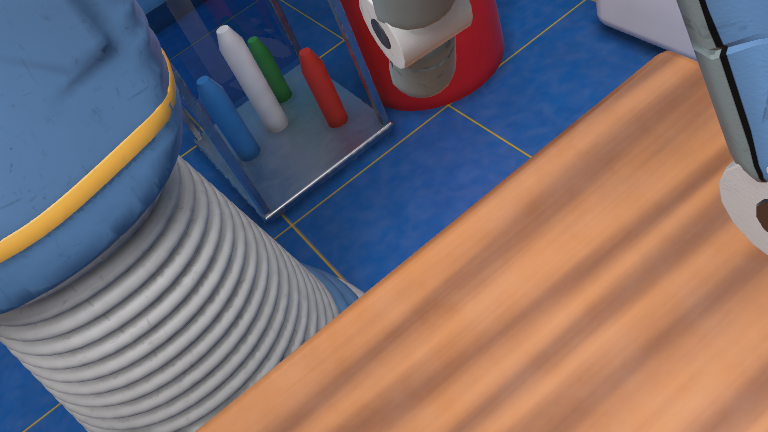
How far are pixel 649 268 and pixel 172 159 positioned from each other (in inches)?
21.21

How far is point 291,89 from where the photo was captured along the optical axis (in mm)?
2114

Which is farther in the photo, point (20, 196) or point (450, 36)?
point (20, 196)

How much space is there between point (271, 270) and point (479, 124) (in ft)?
3.066

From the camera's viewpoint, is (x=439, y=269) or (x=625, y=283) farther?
(x=439, y=269)

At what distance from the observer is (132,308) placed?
84.2 centimetres

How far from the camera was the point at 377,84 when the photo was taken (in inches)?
74.98

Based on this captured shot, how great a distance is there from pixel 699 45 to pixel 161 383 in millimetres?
914

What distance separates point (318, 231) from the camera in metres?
1.740

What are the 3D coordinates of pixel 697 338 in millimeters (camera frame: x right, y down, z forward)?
(221, 86, 476)

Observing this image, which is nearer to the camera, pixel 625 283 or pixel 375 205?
pixel 625 283

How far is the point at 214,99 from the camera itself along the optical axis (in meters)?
1.786

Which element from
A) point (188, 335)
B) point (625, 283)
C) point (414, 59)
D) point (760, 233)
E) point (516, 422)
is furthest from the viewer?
point (188, 335)

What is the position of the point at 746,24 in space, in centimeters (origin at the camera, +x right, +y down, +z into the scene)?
(5.2, -2.7, 9.6)

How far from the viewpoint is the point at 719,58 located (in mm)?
101

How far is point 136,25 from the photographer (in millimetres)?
728

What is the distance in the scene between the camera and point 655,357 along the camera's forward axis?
47.7 cm

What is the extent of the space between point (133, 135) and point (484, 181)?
1.073m

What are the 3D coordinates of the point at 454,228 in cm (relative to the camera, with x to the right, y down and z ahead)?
(6.3, 1.1, 60.4)

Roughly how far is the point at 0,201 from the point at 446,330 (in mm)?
464

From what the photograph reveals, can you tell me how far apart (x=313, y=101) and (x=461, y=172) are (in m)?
0.572

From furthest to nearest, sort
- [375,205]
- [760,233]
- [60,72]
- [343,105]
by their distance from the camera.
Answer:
[343,105]
[375,205]
[60,72]
[760,233]

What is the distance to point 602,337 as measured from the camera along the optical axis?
0.498 meters
